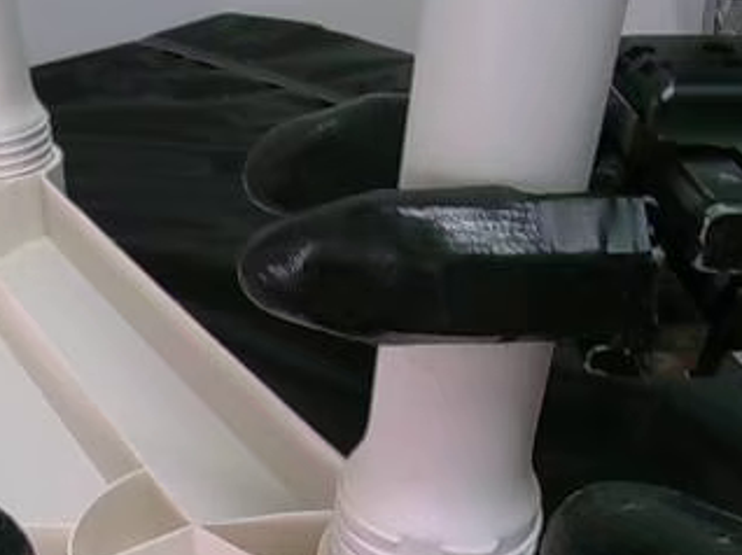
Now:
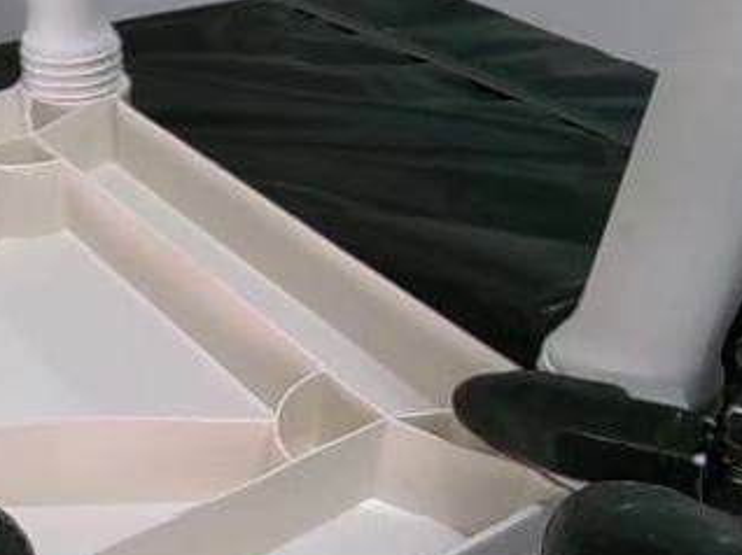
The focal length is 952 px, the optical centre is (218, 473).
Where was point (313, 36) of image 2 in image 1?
[177, 73]
